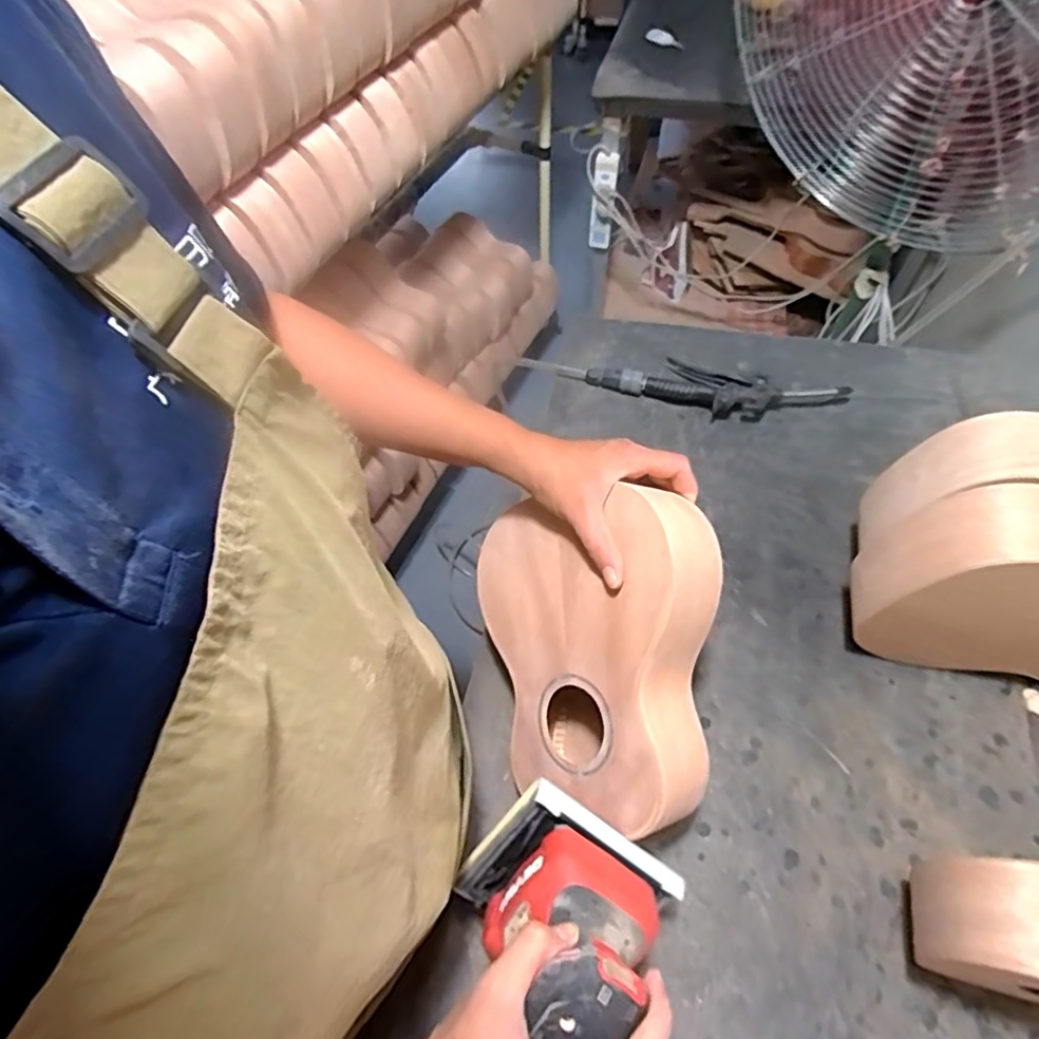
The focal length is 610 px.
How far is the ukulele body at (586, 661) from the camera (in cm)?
50.7
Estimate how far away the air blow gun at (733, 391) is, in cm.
78.6
